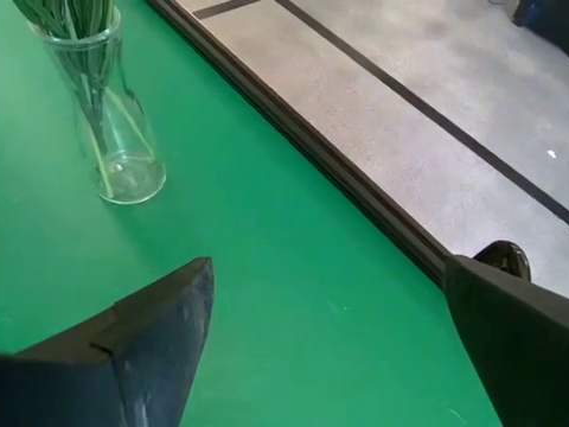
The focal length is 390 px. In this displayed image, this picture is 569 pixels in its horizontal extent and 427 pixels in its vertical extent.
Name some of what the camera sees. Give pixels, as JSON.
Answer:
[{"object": "clear vase", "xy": [119, 131]}]

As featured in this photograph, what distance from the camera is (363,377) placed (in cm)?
26.5

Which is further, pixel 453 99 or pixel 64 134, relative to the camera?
pixel 453 99

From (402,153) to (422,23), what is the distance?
993 mm

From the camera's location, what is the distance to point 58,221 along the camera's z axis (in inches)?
11.49

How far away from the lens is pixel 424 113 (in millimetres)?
1676

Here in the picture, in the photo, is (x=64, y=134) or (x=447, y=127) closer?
(x=64, y=134)

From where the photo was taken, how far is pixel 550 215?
1.478m

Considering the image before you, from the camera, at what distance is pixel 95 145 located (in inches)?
10.17

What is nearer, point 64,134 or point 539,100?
point 64,134

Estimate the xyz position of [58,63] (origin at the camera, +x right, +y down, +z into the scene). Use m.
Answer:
(-0.121, -0.080, 0.205)

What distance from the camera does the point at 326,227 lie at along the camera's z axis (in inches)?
12.79

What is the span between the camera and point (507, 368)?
7.9cm

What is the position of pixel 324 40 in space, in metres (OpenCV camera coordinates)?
(0.190, -0.826, 1.829)

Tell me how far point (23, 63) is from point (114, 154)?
19.7 cm

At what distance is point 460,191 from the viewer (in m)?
1.474

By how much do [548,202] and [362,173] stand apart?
1527 millimetres

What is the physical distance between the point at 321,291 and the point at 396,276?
0.064 meters
